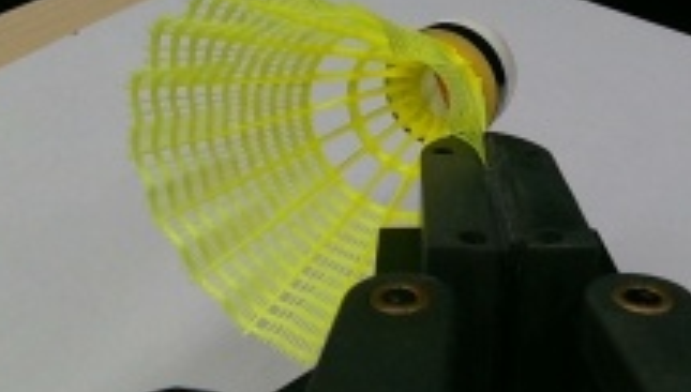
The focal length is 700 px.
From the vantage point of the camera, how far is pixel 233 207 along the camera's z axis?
159 millimetres

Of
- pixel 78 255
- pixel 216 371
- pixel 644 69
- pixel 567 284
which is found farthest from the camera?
pixel 644 69

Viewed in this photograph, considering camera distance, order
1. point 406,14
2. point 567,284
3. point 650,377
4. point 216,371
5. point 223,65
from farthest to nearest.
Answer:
point 406,14 > point 216,371 > point 223,65 > point 567,284 > point 650,377

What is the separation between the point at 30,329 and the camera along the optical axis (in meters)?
0.234

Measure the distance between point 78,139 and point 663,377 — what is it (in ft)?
0.931

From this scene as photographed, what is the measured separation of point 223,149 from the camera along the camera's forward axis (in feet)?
0.514

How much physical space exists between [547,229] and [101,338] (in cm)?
18.2

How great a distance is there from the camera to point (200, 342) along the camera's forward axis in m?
0.226

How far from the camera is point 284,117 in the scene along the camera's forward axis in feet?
0.532

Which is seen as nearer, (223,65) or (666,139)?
(223,65)

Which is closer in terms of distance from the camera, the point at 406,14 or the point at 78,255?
the point at 78,255

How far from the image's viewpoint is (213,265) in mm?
159

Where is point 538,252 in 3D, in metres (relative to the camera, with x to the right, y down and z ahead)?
(0.022, 0.007, 0.079)

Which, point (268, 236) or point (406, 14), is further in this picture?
point (406, 14)

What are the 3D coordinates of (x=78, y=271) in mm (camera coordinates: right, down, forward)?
(-90, 26, 251)

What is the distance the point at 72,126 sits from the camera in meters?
0.311

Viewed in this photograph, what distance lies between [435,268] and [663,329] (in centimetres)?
2.8

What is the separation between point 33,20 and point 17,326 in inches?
9.85

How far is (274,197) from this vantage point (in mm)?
165

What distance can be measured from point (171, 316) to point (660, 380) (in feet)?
0.645

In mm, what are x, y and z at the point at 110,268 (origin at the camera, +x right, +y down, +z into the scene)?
(-79, 25, 251)

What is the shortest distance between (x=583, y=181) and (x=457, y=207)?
19.3 centimetres

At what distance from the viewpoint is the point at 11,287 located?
0.247m
